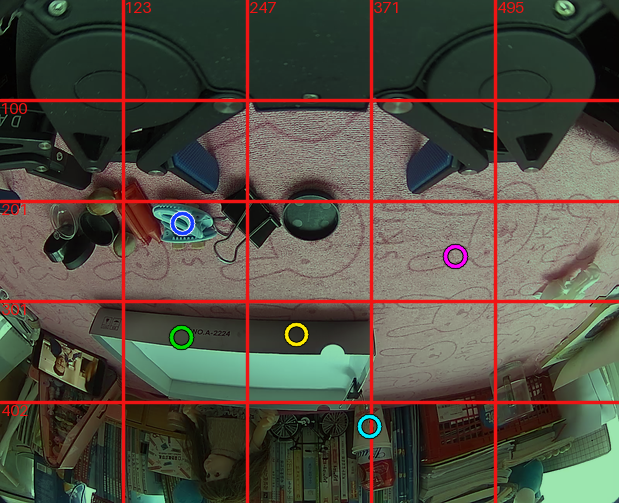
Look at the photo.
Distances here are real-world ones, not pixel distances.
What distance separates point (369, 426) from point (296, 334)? 36cm.
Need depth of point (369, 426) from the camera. 48cm.
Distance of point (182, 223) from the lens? 17cm.
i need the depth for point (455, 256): 20cm.
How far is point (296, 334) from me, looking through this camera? 25cm.
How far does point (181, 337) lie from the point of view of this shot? 25cm.
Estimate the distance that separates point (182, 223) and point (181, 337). 13cm.
